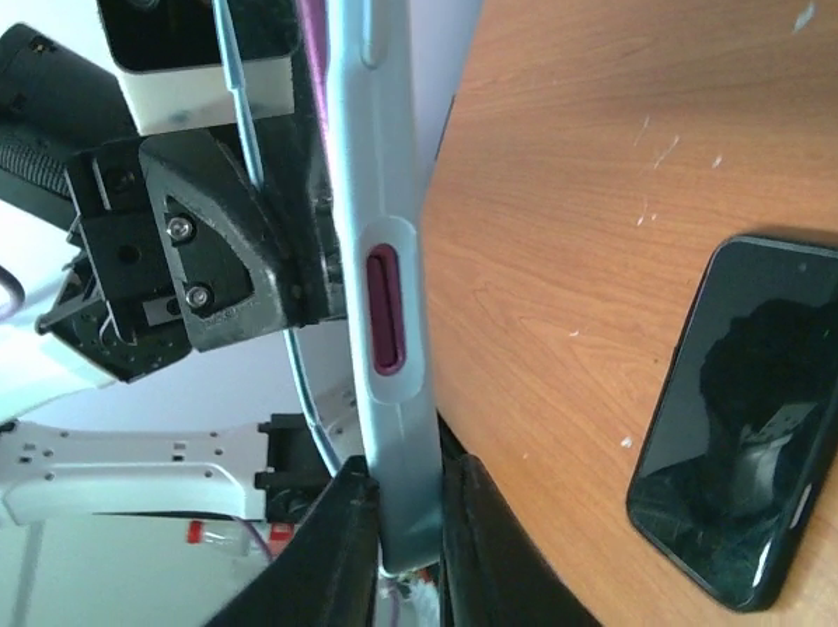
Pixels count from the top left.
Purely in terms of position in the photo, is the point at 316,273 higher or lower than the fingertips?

The point at 316,273 is higher in the photo.

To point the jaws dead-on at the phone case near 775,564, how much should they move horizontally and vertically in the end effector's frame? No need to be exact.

Go 14cm to the right and 12cm down.

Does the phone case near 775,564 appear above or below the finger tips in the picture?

In the picture, the phone case near 775,564 is below the finger tips.

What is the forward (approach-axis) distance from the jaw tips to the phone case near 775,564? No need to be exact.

Around 7cm forward.

